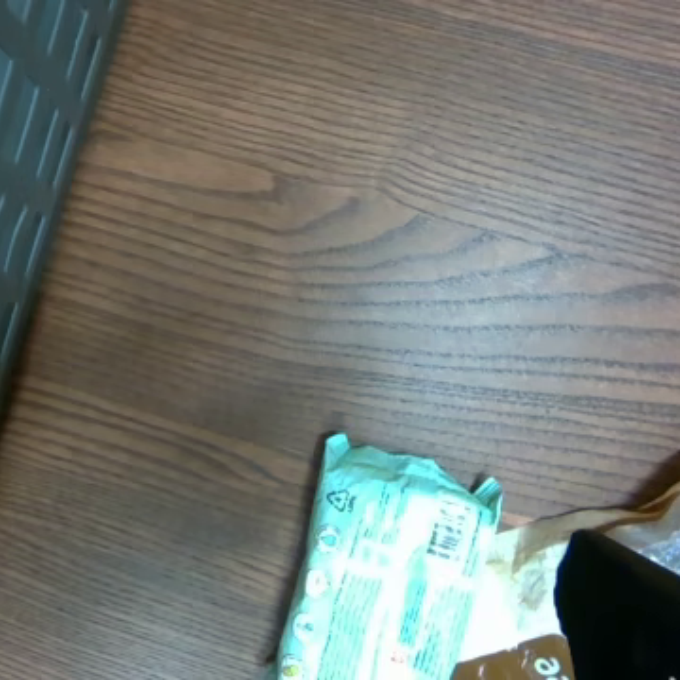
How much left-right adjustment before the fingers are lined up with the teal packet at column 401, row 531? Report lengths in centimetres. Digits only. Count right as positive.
+6.2

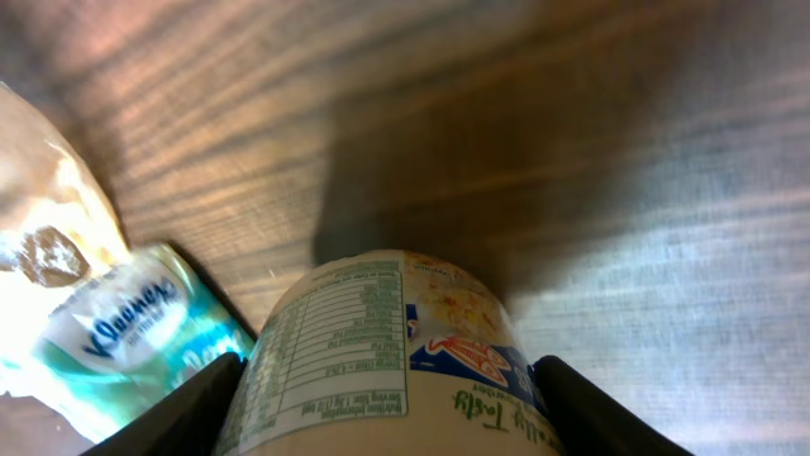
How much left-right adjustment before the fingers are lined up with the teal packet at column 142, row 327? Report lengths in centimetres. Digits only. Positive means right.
-8.1

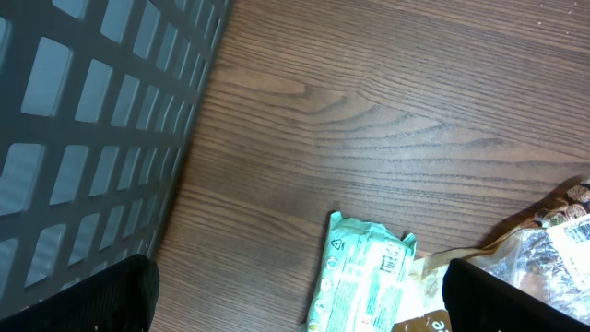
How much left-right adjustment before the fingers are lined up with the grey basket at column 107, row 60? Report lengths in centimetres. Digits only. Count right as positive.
-8.2

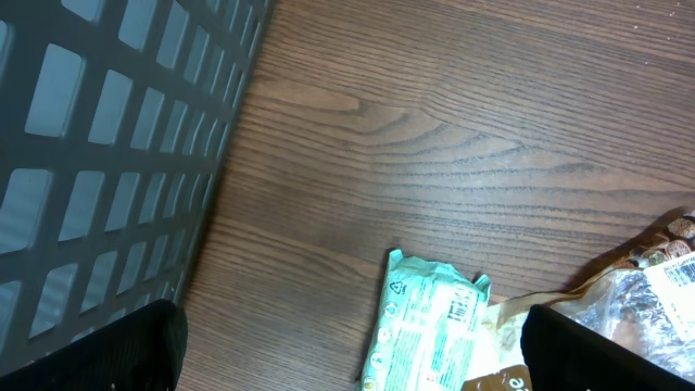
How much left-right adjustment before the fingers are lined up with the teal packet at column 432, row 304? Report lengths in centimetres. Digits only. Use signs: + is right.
+6.2

